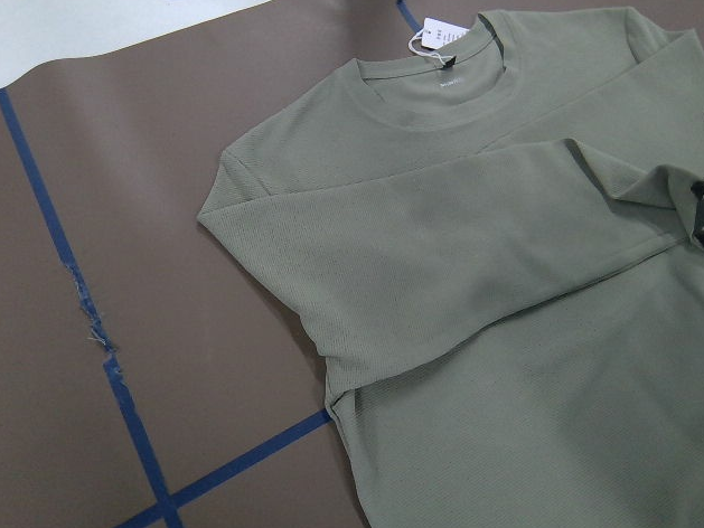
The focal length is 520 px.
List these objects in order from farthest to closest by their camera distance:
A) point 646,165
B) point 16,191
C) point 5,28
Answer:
point 5,28, point 646,165, point 16,191

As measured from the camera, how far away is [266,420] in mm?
378

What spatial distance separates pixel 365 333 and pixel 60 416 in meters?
0.225

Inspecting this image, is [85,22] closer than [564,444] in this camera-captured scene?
No

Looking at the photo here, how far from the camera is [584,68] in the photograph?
55.1 cm

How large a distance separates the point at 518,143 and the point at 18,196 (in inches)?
17.53

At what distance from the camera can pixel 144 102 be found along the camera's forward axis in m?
0.482

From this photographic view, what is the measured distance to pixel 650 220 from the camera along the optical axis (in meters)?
0.471

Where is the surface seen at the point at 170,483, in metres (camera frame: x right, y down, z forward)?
(-0.124, 0.151, 0.355)

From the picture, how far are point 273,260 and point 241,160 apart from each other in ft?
0.335

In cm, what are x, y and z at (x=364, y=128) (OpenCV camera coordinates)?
(1.2, -12.8, 49.3)

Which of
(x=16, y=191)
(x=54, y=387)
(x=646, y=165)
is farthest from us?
(x=646, y=165)

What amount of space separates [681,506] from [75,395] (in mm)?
446

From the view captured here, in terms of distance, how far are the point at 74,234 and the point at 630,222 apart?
1.574ft

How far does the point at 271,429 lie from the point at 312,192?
0.201 metres

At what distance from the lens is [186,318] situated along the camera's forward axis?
1.323ft

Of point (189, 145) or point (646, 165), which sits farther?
point (646, 165)

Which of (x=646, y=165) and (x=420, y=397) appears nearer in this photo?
(x=420, y=397)

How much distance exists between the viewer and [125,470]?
0.356 metres

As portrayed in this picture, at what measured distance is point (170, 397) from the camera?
14.88 inches

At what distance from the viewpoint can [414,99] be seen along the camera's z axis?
1.683 ft

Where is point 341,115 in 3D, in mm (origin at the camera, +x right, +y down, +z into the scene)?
(-10, -141, 496)

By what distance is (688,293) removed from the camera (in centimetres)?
44.9
